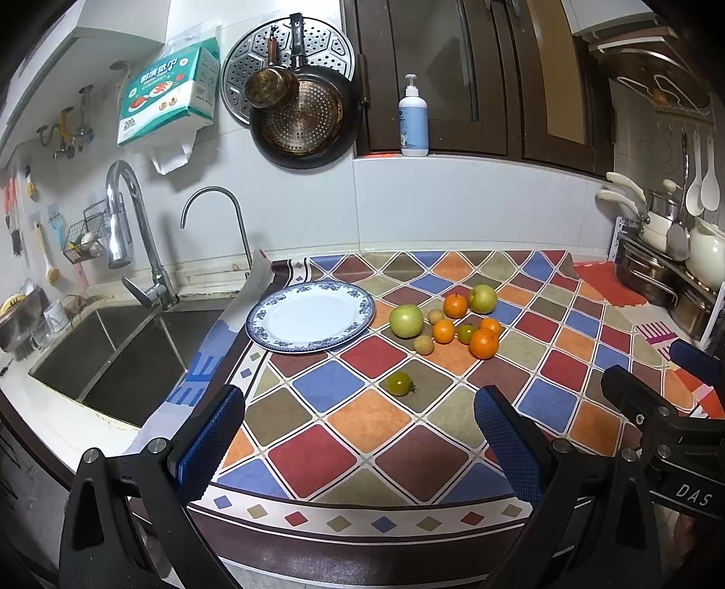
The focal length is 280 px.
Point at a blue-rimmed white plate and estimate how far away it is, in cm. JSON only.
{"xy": [311, 317], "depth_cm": 47.0}
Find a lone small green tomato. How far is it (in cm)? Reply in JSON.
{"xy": [400, 383], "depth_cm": 30.6}
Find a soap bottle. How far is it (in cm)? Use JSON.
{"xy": [413, 120], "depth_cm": 46.7}
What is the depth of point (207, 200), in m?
0.560
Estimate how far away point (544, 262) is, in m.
0.555
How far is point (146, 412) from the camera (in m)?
0.317
